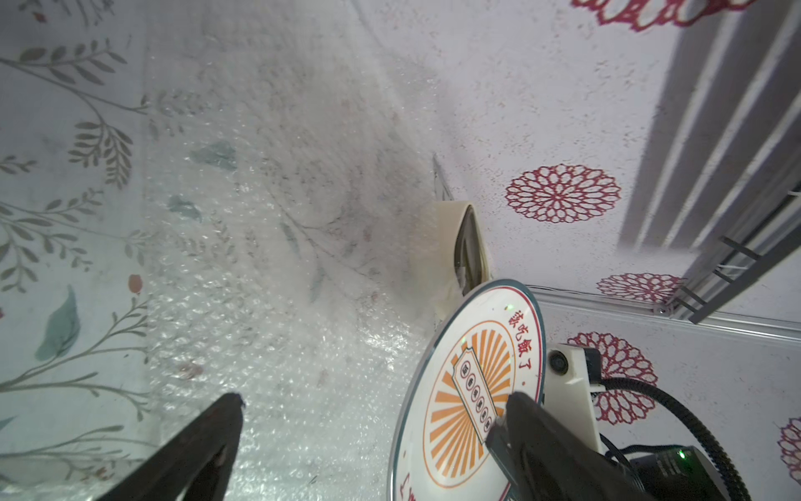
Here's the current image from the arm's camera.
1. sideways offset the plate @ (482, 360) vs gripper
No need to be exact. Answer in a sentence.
Compared with the fingertips, the plate @ (482, 360) sits off to the side by 3 inches to the right.
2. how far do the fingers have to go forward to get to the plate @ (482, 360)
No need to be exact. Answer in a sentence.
Counting only the direction the gripper points, the plate @ (482, 360) is ahead of the jaw tips by 3 inches.
